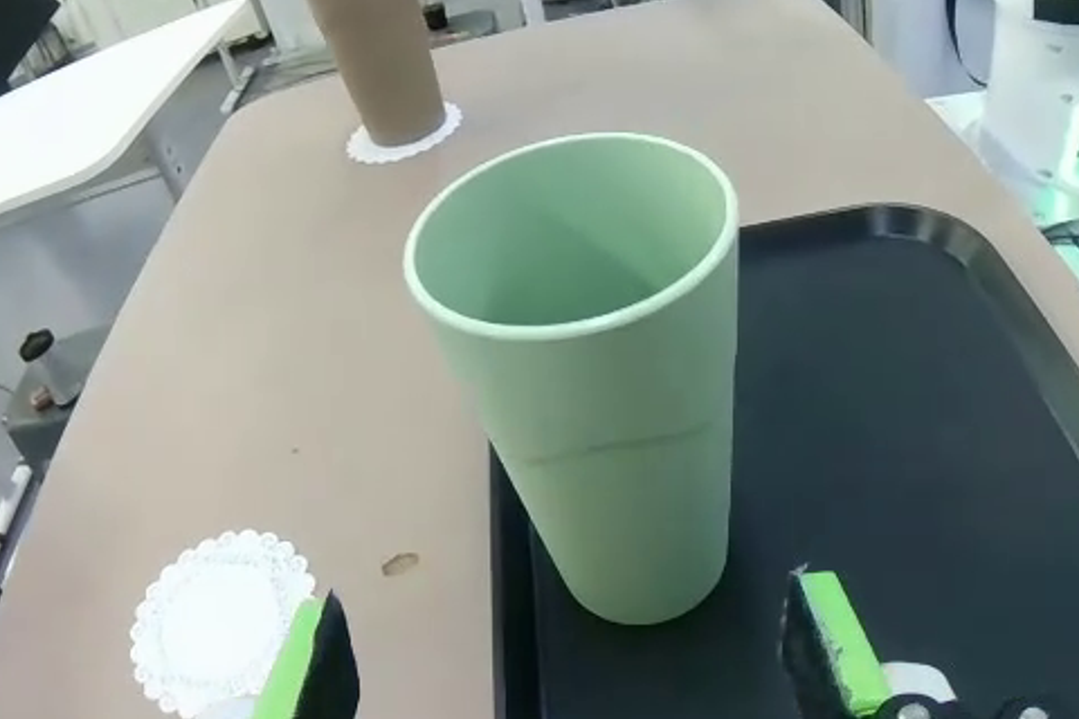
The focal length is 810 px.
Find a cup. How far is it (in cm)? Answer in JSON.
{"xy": [587, 376], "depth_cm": 18.4}
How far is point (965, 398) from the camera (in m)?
0.325
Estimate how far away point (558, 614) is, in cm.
29.7
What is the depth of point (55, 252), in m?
2.813
